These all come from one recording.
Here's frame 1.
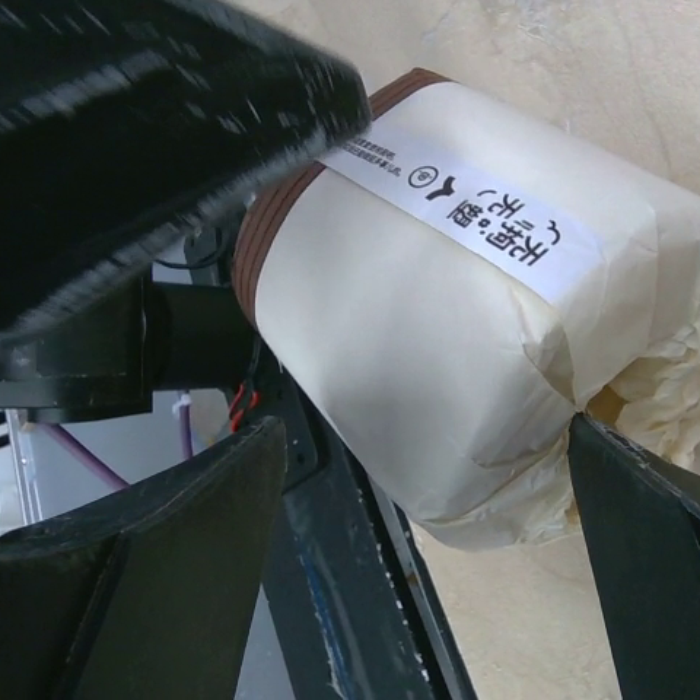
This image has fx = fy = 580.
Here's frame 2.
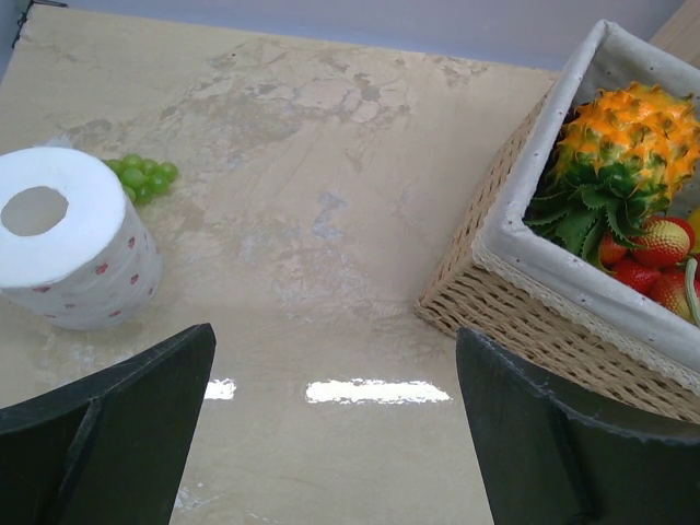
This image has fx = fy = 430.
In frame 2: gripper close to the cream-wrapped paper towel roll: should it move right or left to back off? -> right
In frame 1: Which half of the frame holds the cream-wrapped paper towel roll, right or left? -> right
